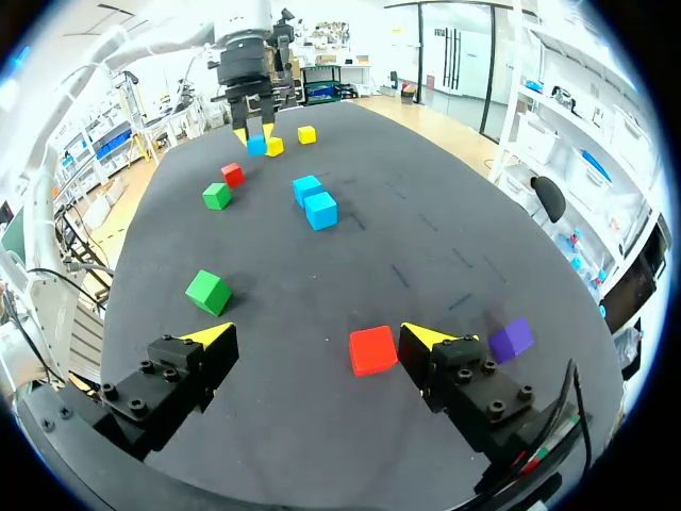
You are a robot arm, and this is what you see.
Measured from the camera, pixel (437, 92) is 2.905 metres away.
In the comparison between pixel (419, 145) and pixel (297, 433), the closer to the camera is pixel (297, 433).
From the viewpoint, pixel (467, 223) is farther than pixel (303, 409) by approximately 0.122 metres.
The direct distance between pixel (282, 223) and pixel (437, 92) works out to 4.300 metres.
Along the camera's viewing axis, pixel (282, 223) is 0.282 metres out.
